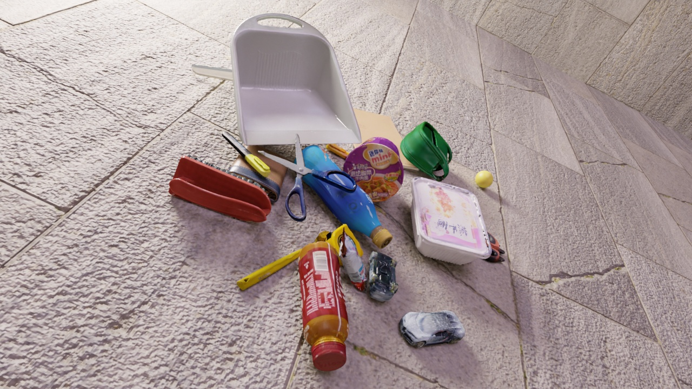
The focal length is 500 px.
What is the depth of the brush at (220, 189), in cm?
71.5
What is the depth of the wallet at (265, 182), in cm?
82.3
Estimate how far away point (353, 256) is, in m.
0.698
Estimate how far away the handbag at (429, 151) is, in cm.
109.9
